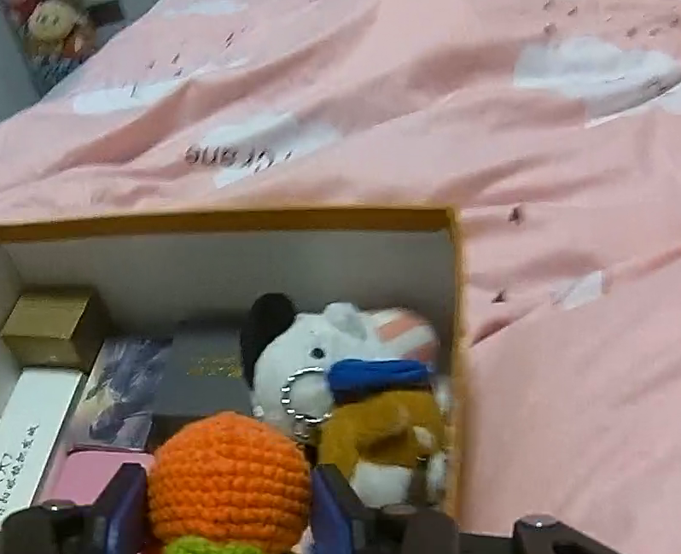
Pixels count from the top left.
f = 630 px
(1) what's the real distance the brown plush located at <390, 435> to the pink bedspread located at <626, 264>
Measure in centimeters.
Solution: 25.9 cm
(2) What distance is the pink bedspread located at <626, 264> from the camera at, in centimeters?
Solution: 42.8 cm
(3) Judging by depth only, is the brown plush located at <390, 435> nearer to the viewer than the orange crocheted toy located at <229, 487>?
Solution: no
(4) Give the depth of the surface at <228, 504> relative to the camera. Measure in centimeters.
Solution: 12.3 cm
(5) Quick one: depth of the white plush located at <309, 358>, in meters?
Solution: 0.320 m
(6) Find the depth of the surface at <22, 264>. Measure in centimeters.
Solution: 40.6 cm
